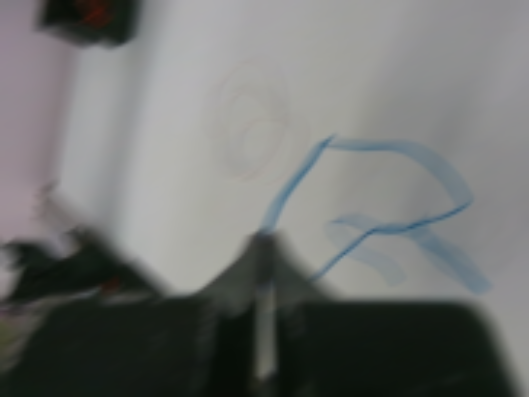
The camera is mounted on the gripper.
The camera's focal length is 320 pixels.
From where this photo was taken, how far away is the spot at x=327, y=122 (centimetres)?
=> approx. 32.6 cm
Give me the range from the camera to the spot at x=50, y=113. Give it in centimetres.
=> approx. 68.5 cm
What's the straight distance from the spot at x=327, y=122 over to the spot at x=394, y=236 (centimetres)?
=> approx. 12.9 cm
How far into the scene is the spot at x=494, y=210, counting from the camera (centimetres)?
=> approx. 24.5 cm
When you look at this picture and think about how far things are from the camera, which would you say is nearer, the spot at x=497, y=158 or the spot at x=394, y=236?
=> the spot at x=497, y=158
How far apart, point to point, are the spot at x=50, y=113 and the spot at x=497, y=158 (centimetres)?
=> approx. 79.4 cm
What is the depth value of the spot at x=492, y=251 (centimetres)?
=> approx. 24.6 cm
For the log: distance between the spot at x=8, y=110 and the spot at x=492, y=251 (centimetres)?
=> approx. 81.4 cm
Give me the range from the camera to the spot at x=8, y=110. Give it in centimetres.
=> approx. 63.0 cm
